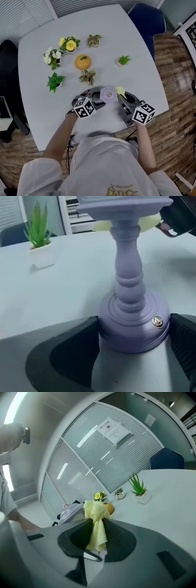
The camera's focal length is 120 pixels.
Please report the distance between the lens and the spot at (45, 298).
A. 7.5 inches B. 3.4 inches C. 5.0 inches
A
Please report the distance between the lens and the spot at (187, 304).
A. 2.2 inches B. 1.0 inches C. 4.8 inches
C
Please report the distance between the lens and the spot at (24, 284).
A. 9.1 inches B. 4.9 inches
A
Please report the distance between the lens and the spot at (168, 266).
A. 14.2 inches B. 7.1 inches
B
